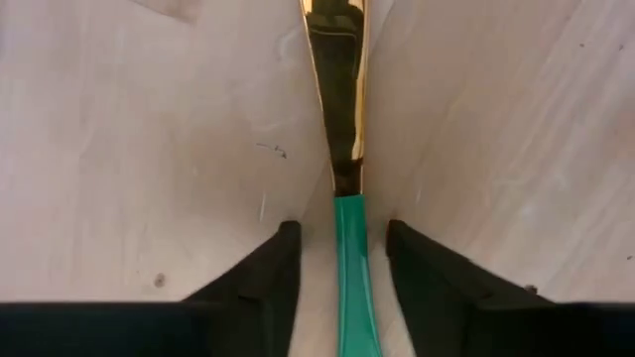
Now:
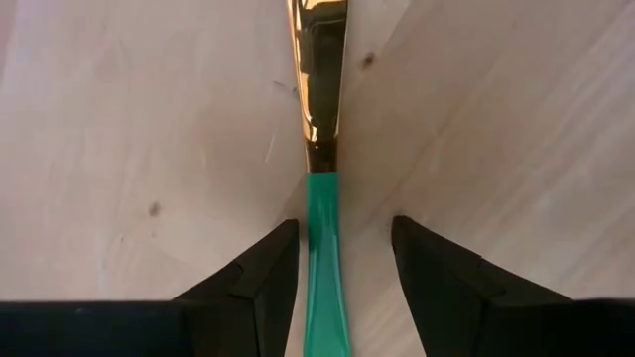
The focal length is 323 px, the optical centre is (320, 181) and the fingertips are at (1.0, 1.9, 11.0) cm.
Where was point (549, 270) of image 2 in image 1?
[541, 274]
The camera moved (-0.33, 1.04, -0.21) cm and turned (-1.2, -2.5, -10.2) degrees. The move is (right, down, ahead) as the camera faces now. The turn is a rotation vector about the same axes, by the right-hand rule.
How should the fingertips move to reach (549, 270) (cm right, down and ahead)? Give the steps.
Match in image 1: (541, 274)
Lens distortion: small
Without the rotation = (541, 274) rotated by (1.2, 2.5, 10.2) degrees = (540, 309)
Parallax in y = 309 - 270 = 39 px
Pixels from centre = 309 - 181 = 128 px
Depth = (focal length * move down - pixels from centre * move ahead) / parallax = (323 * 1.04 - 128 * (-0.21)) / 39 = (335.92 - (-26.88)) / 39 = 362.8 / 39 = 9.3 cm
Right of the camera = (x - centre x) * depth / focal length = (549 - 320) * 9.3 / 323 = 6.6 cm
Down from the camera = (y - centre y) * depth / focal length = (270 - 181) * 9.3 / 323 = 2.6 cm
Offset = (right, down, depth) - fingertips = (6.6, 2.6, 9.3) - (1.0, 1.9, 11.0) = (5.6, 0.7, -1.7) cm
Between the fingers? no
